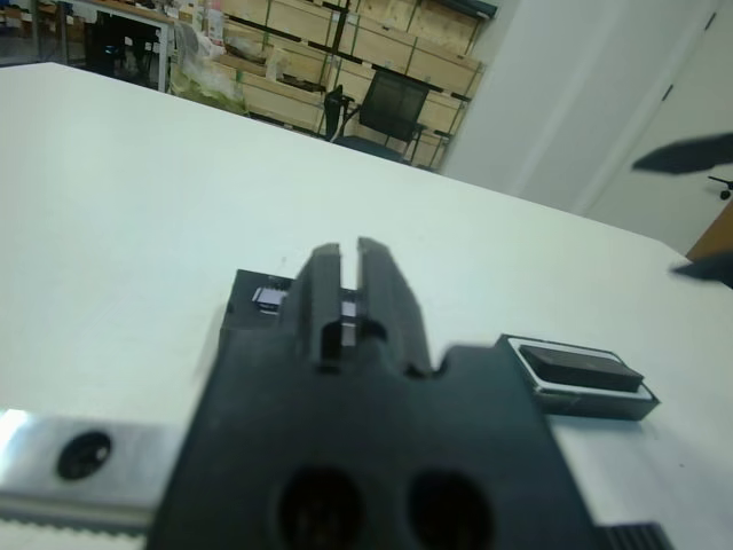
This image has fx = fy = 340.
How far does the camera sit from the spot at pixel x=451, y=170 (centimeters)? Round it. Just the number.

291

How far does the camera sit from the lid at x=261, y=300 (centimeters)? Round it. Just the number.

19

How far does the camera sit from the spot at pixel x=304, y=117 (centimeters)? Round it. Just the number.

278

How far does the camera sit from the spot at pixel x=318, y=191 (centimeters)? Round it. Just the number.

44

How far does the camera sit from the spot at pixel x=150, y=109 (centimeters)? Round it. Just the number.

53

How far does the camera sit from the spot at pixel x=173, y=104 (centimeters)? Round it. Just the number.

58

